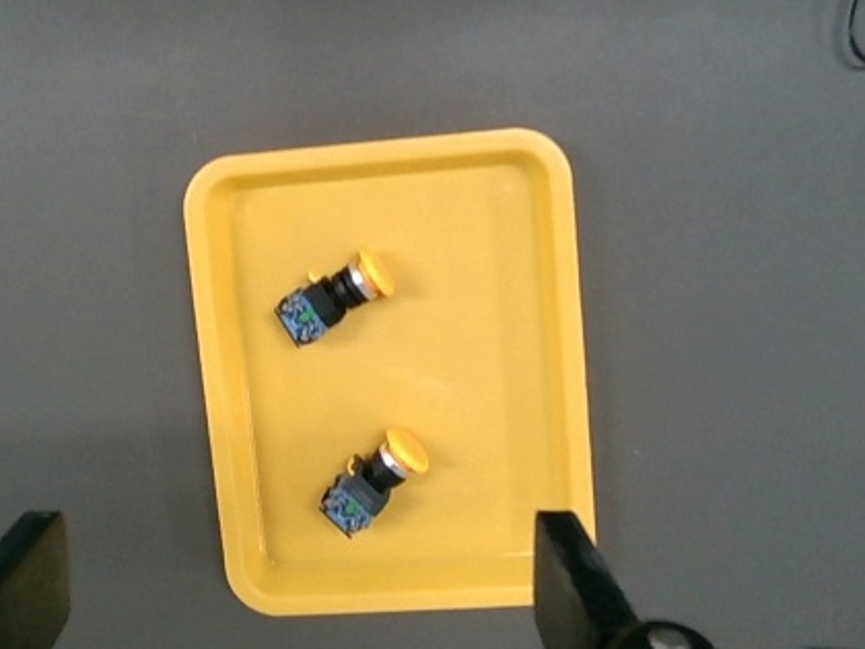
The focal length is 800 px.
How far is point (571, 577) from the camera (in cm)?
12.3
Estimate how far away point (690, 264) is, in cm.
55.5
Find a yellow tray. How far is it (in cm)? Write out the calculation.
Position in the image: (466, 359)
Opposite edges: (374, 143), (407, 608)
Apparent size = sqrt((407 - 374)^2 + (608 - 143)^2) = 466 px
True size: about 33.0 cm
Depth = focal length * true size / apparent size = 800 * 33.0 / 466 = 56.7 cm
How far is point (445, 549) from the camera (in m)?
0.590
